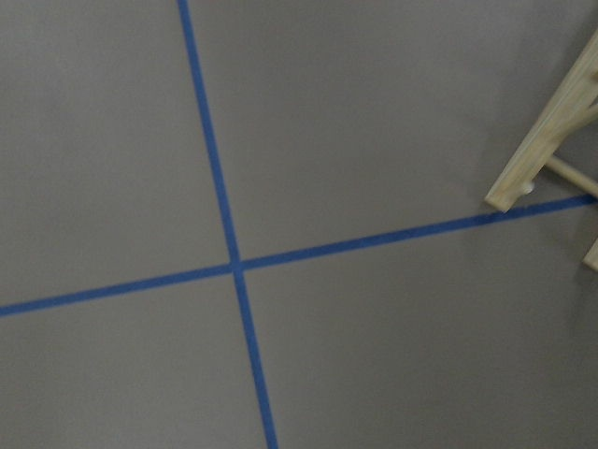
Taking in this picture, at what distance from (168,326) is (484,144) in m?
0.336

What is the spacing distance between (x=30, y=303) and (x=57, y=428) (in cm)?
12.2

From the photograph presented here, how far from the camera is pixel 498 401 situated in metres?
0.383

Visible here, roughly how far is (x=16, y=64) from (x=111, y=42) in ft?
0.332

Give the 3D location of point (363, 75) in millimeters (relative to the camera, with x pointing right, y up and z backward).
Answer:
(59, 142, -407)

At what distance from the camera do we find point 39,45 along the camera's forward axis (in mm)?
432

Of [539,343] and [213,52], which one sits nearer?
[539,343]

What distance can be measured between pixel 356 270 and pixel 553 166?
196 millimetres

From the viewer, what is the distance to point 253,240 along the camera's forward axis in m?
0.406

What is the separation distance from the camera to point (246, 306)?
40.3cm

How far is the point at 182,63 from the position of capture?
1.379 ft

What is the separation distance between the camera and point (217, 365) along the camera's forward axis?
402 mm

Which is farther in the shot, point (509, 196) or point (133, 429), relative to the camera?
point (133, 429)

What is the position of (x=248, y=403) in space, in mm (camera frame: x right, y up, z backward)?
(-47, -162, -398)

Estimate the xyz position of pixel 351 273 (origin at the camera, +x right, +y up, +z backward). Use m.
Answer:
(0.048, -0.043, -0.398)

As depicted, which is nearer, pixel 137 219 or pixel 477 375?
pixel 477 375

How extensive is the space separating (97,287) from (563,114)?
44.7 cm

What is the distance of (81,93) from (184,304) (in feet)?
0.758

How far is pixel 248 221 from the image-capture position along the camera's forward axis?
408mm

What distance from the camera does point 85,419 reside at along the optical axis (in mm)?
409

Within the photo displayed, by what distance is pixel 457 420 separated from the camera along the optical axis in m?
0.385
